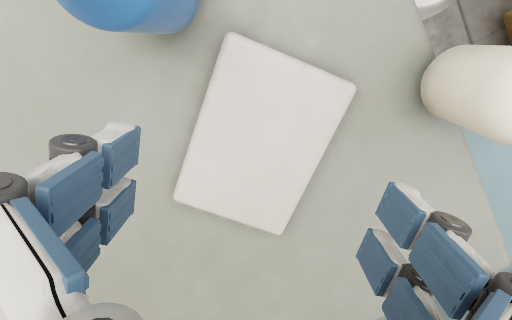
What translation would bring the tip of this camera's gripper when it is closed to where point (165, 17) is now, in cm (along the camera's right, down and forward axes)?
(-9.1, -15.9, 14.2)

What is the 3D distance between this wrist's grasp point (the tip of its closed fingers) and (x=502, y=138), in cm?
30.3

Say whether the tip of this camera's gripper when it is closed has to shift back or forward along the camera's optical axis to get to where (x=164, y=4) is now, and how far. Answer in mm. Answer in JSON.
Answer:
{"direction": "forward", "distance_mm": 116}

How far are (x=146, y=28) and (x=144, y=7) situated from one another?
4.6 cm

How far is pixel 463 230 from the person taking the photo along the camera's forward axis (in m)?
0.11

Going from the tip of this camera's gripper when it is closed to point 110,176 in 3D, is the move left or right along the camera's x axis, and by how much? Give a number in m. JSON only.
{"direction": "left", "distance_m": 0.057}

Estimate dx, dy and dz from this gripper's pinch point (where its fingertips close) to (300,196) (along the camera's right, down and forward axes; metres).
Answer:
(0.072, 0.041, 0.333)

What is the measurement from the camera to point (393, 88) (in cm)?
43.3

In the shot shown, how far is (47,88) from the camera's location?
43.7 centimetres

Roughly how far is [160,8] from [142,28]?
28 mm

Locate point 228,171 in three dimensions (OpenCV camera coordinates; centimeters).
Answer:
(-4.3, 1.8, 46.2)

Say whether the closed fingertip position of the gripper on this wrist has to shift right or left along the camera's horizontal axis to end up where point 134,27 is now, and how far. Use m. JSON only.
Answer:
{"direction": "left", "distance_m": 0.108}

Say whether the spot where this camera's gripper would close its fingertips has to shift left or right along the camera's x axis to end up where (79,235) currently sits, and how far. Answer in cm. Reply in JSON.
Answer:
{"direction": "left", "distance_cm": 6.3}

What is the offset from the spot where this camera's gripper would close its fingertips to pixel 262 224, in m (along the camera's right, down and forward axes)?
(0.010, 0.091, 0.351)

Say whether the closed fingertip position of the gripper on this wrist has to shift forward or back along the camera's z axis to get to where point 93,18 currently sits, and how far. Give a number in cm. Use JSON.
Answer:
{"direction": "forward", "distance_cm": 8.7}

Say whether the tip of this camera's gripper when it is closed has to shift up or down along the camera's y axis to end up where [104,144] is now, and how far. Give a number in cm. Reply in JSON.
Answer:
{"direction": "up", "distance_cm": 2.4}

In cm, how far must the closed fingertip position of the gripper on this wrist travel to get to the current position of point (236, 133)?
29.7

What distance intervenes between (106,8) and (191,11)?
158 mm

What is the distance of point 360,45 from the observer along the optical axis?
41.0 centimetres

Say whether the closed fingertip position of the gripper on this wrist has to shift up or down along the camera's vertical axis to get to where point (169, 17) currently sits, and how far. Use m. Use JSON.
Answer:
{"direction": "up", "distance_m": 0.165}
